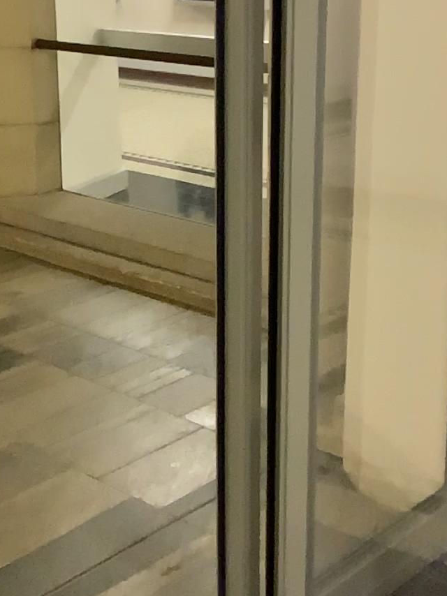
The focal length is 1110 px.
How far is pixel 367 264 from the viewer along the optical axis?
1.99 m

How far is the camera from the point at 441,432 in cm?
210

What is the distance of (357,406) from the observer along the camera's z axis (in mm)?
2075

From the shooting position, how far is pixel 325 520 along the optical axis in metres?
2.17

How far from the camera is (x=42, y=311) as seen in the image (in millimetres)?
4468

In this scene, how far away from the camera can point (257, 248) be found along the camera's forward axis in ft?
6.46

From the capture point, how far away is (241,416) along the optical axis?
2.07m

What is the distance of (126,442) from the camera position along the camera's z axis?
11.2 ft

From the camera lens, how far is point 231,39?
1.87 m
